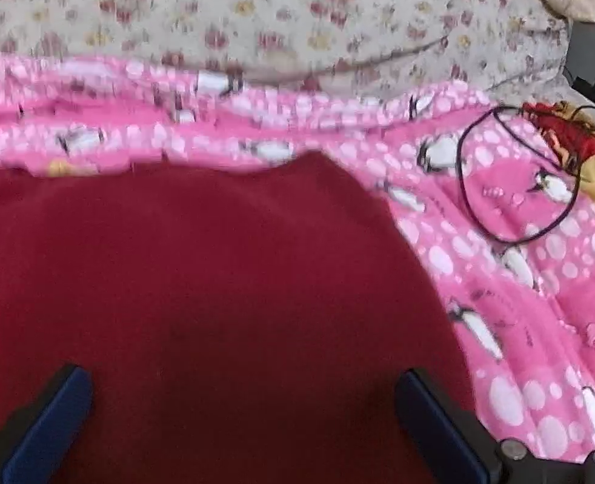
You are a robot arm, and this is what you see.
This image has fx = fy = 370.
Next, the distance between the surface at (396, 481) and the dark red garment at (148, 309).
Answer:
102 millimeters
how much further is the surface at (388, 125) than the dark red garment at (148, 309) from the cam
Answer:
274 millimeters
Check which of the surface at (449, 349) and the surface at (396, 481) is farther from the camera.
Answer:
the surface at (449, 349)
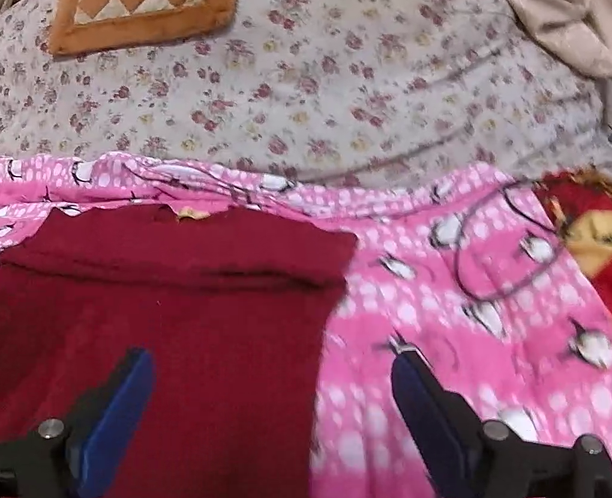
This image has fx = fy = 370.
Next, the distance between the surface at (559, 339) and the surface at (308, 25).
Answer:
555 millimeters
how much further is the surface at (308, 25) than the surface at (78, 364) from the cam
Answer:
304 millimeters
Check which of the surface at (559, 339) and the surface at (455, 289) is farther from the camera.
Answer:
the surface at (455, 289)
